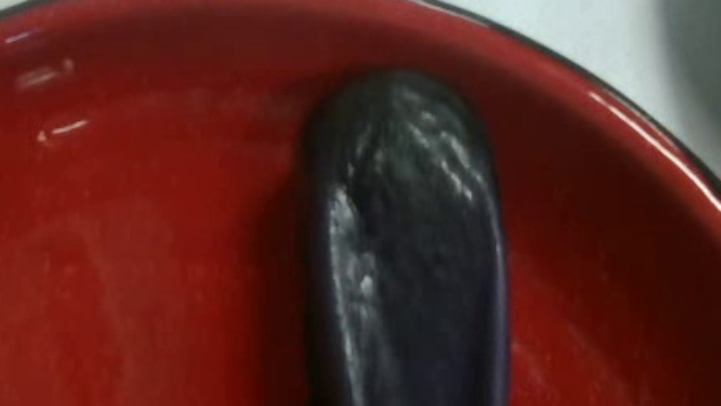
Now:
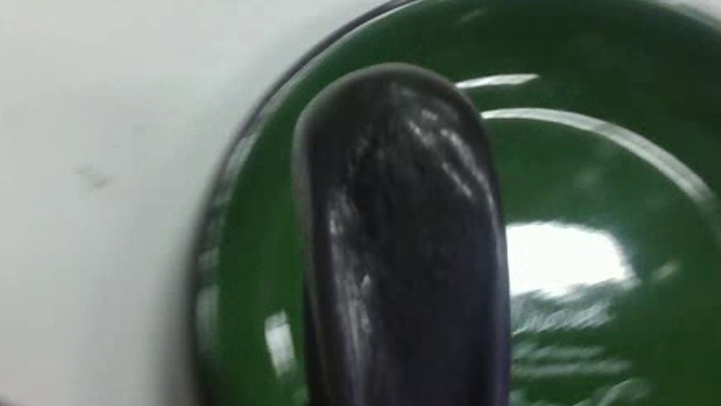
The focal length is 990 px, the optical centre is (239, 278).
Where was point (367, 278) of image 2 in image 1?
moved
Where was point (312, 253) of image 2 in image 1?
moved
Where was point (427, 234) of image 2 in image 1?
moved
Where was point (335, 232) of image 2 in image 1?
moved
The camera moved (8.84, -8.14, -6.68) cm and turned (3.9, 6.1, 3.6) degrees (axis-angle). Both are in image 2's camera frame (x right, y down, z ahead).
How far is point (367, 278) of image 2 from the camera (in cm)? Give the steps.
Match in image 1: it moved, so can't triangulate
Depth by eye ≈ 15.7 cm
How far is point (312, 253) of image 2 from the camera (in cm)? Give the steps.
Match in image 1: it moved, so can't triangulate
Depth by eye ≈ 16.0 cm
